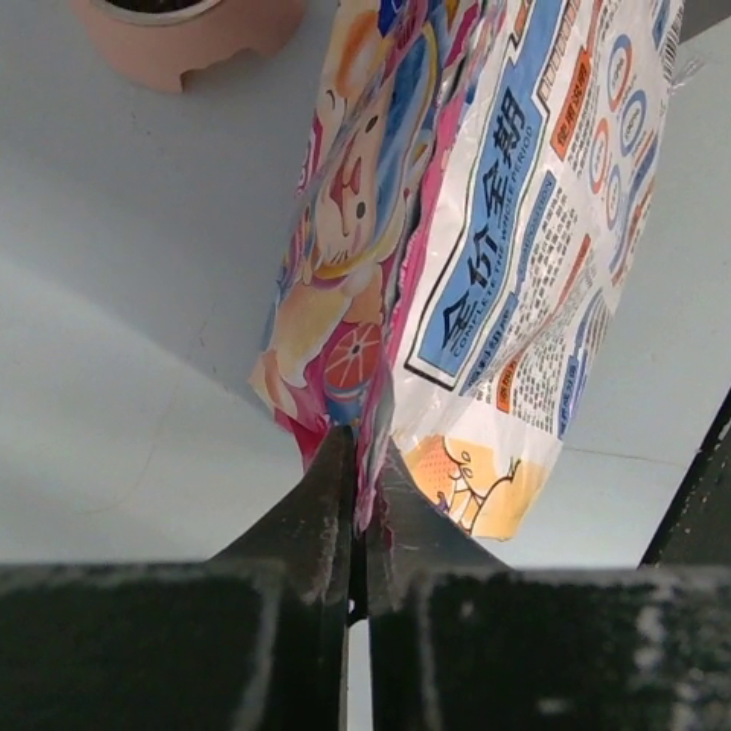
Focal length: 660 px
From the fingertips, the distance to the bag at (483,229) comes to 0.059 m.
In camera coordinates, the pink bowl at (178,38) has a depth of 0.389 m.
In the photo, the pink bowl at (178,38) is found to the left of the gripper.
